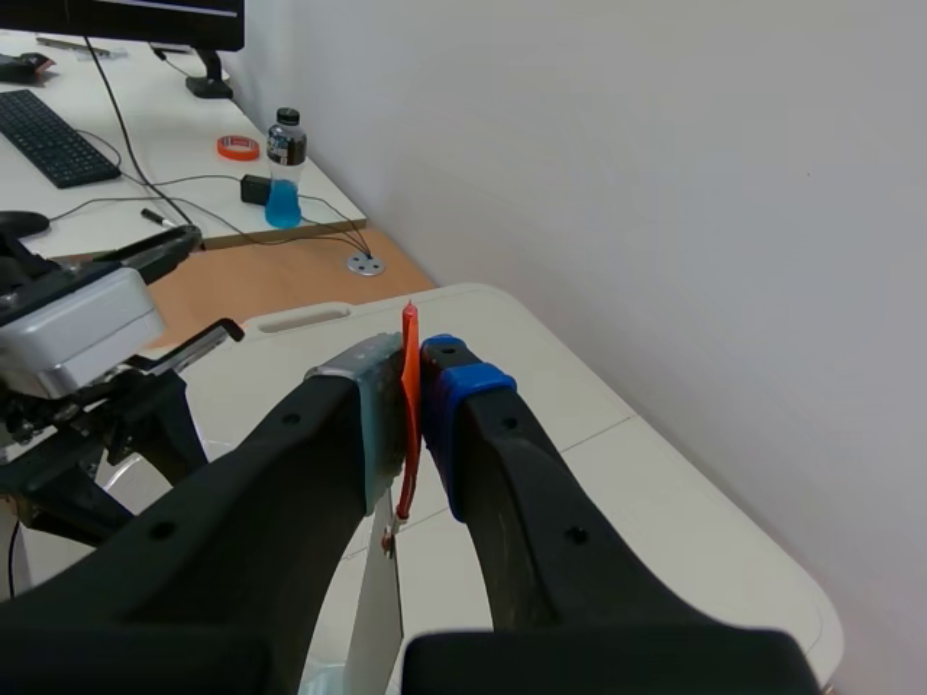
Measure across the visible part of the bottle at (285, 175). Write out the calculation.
True size ≈ 22.4 cm
Opposite edges: (284, 226), (288, 109)
Apparent size = √((288 - 284)² + (226 - 109)²) = 117 px
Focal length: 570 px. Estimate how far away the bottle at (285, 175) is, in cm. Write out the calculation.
Depth = focal length · true size / apparent size = 570 · 22.4 / 117 = 109.1 cm
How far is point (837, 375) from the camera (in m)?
0.590
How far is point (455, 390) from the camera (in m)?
0.101
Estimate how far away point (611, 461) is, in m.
0.577
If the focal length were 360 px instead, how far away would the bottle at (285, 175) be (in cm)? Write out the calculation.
Depth = focal length · true size / apparent size = 360 · 22.4 / 117 = 68.9 cm
